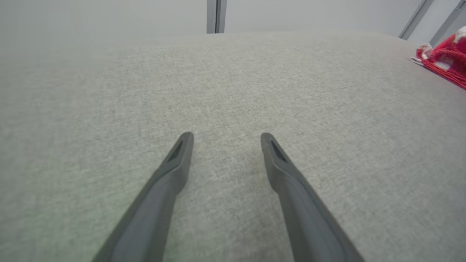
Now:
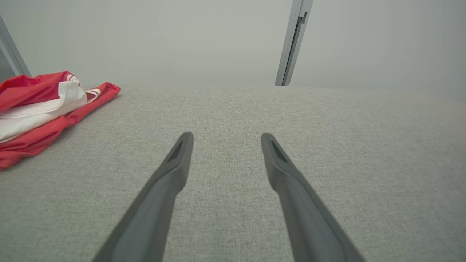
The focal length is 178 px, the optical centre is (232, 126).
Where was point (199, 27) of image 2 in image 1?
out of view
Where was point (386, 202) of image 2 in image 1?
[393, 184]
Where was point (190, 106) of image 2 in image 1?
[38, 80]
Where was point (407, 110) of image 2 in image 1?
[361, 44]
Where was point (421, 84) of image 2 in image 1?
[351, 24]
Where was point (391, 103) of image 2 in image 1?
[342, 38]
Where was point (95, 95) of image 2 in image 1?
out of view
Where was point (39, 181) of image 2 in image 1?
out of view
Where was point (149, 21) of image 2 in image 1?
out of view
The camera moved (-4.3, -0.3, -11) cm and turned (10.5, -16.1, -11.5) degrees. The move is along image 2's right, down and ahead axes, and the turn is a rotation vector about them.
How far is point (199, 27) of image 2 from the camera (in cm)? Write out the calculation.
In image 1: out of view, so can't triangulate
Depth by eye ≈ 59.5 cm
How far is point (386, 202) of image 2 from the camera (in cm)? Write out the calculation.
In image 1: (393, 184)
Lens distortion: too large to triangulate
Depth by eye ≈ 17.8 cm
